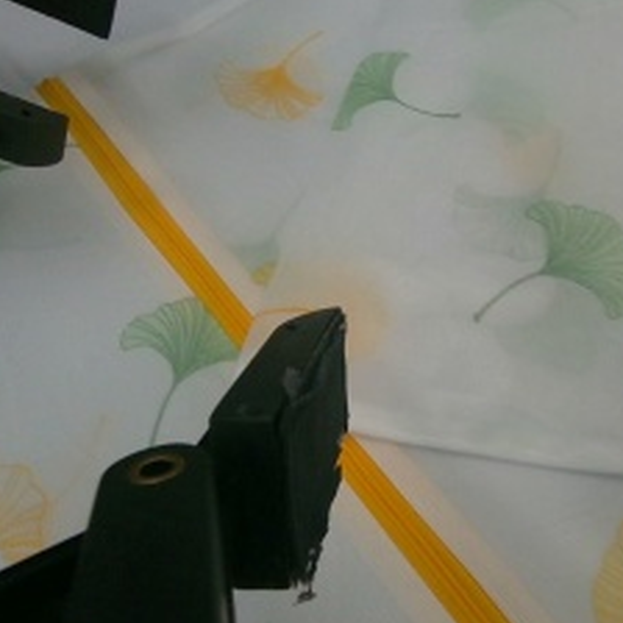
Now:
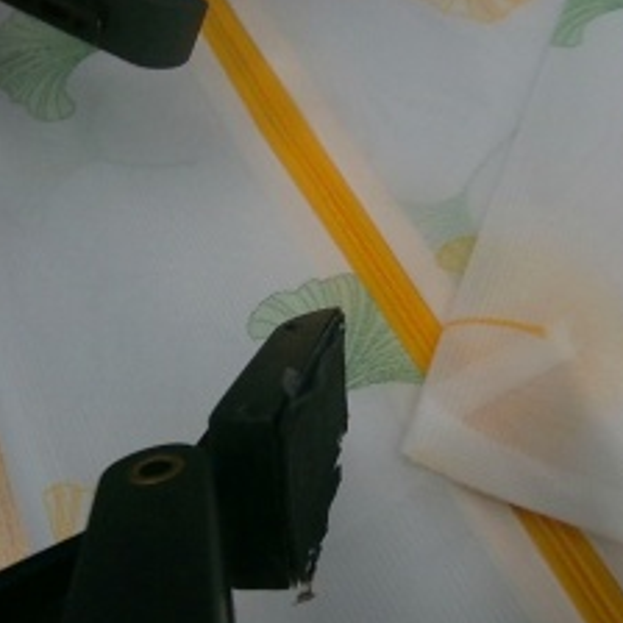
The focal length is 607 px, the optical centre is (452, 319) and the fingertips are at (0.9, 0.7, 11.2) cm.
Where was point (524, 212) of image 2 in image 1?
[313, 239]
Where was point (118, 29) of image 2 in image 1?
[4, 140]
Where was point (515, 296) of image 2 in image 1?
[306, 292]
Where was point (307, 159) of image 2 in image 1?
[161, 227]
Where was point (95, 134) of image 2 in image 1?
[3, 229]
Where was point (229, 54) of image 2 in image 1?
[100, 160]
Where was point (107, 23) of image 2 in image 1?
out of view
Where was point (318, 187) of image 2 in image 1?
[169, 243]
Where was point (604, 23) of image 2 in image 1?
[367, 112]
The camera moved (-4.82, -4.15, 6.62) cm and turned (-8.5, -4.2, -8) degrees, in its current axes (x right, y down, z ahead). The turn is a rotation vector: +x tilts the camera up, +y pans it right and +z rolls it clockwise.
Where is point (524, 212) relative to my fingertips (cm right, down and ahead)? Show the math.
Same point in image 1: (313, 239)
Lens distortion: small
With the camera's turn undone = (313, 239) rotated by (8.5, 4.2, 8) degrees = (374, 131)
Disparity in x = 374 − 524 = -150 px
Pixels from centre = 374 − 452 = -78 px
Depth = (focal length × move right − pixels from centre × move ahead) / disparity = (607 × (-4.82) − (-78) × 6.62) / (-150) = (-2925.74 − (-516.36)) / (-150) = -2409.38 / (-150) = 16.1 cm
Right of the camera = (x − centre x) × depth / focal length = (524 − 452) × 16.1 / 607 = 1.9 cm
Down from the camera = (y − centre y) × depth / focal length = (212 − 319) × 16.1 / 607 = -2.8 cm
From the fingertips = (right, down, depth) − fingertips = (1.9, -2.8, 16.1) − (0.9, 0.7, 11.2) = (1.0, -3.5, 4.9) cm
Between the fingers? no
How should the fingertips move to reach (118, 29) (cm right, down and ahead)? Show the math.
Same point in image 1: (4, 140)
Lens distortion: too large to triangulate
Depth ≈ 12.7 cm
Right of the camera = (x − centre x) × depth / focal length = (118 − 452) × 12.7 / 607 = -7.0 cm
Down from the camera = (y − centre y) × depth / focal length = (29 − 319) × 12.7 / 607 = -6.1 cm
From the fingertips = (right, down, depth) − fingertips = (-7.0, -6.1, 12.7) − (0.9, 0.7, 11.2) = (-7.9, -6.8, 1.5) cm
Between the fingers? no
